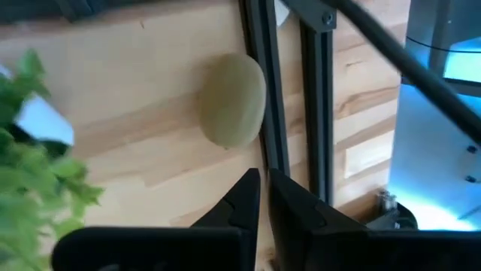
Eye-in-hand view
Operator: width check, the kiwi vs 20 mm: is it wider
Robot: yep
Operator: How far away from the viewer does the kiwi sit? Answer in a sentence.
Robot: The kiwi appears at a camera distance of 188 mm.
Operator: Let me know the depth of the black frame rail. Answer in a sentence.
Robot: The camera sees the black frame rail at a depth of 220 mm.
